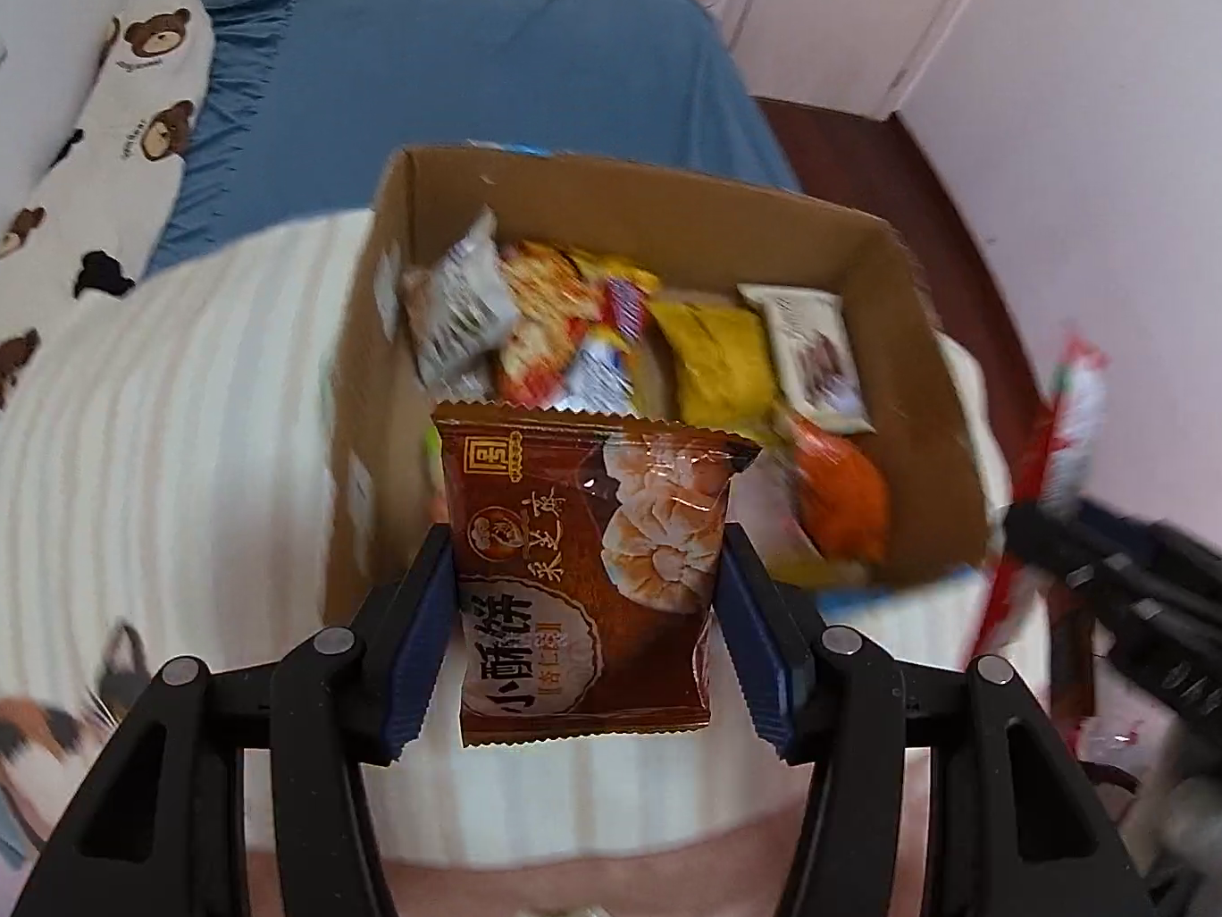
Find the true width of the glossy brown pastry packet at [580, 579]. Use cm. 5.0 cm
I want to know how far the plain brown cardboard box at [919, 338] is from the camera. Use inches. 12.5 in
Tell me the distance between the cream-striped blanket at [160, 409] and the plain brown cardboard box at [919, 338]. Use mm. 502 mm
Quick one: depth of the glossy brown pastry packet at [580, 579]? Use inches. 3.8 in
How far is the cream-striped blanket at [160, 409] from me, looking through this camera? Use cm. 27.4 cm
